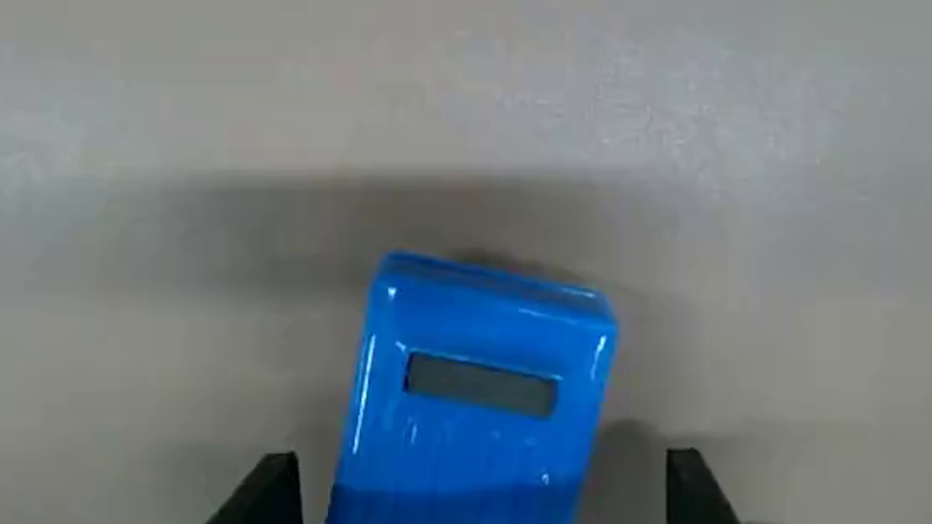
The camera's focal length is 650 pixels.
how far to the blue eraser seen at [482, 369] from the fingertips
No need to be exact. Roughly 37mm
